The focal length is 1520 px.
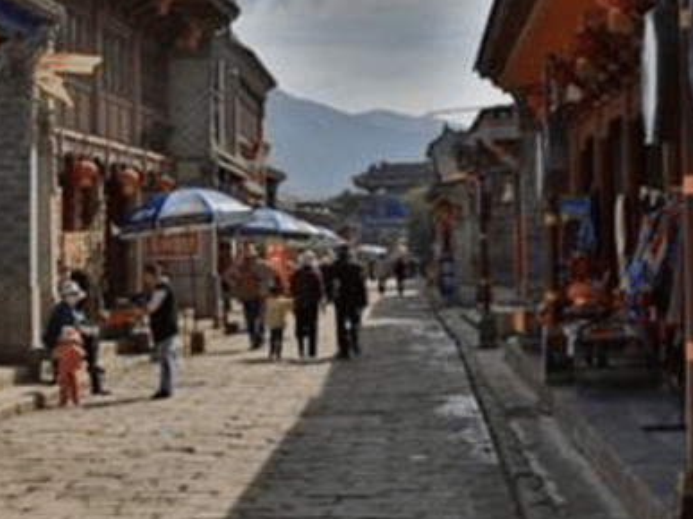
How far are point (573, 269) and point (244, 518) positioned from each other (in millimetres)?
10797

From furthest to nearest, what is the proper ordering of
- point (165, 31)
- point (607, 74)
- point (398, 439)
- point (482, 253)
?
point (165, 31) → point (482, 253) → point (607, 74) → point (398, 439)

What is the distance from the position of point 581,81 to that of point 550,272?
239cm

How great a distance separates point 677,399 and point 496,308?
57.0 ft

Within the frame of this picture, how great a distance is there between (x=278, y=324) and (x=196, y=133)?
429 inches

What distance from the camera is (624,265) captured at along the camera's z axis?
15.4 meters

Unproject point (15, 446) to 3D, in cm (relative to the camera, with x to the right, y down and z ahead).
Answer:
(-308, 174, 1408)

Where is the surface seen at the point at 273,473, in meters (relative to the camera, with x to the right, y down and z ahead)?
(-0.58, 1.67, 11.89)

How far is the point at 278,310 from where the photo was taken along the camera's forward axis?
2545cm

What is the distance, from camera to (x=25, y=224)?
832 inches

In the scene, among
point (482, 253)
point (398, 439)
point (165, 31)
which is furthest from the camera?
point (165, 31)

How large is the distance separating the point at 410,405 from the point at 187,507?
23.2 ft

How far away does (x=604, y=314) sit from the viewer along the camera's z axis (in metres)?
15.7

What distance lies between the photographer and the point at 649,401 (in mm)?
13030

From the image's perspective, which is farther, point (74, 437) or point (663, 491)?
point (74, 437)

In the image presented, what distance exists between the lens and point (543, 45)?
713 inches

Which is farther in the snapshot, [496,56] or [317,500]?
[496,56]

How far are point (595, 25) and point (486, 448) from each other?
188 inches

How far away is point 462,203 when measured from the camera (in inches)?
1798

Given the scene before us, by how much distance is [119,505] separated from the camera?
10422 mm

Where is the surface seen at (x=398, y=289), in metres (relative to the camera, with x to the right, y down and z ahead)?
(2.01, 1.14, 58.86)

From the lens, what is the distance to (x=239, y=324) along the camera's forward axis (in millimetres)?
34165

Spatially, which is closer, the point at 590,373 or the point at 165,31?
the point at 590,373
